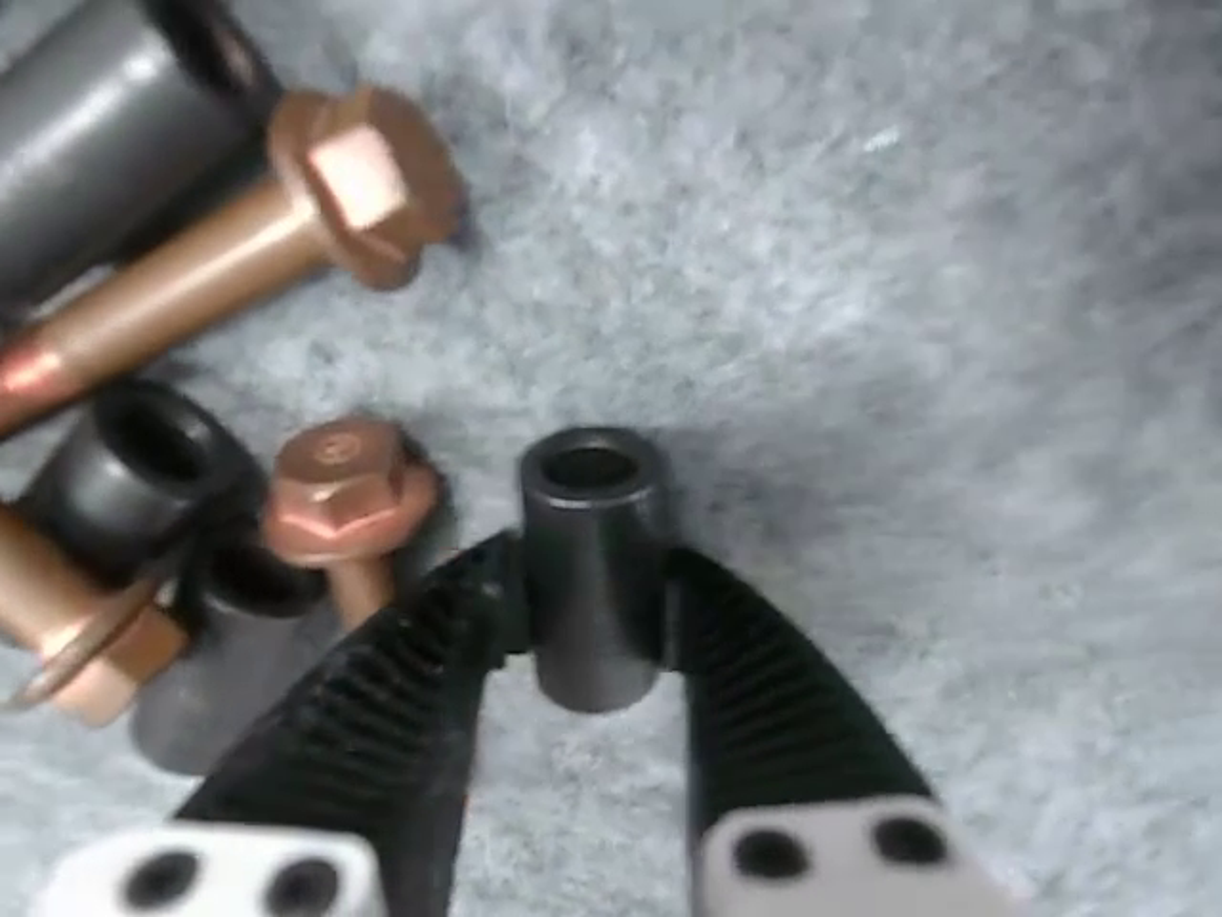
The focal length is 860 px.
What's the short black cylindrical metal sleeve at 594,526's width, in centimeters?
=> About 1.8cm.
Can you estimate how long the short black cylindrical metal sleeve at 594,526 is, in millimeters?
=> About 40mm.
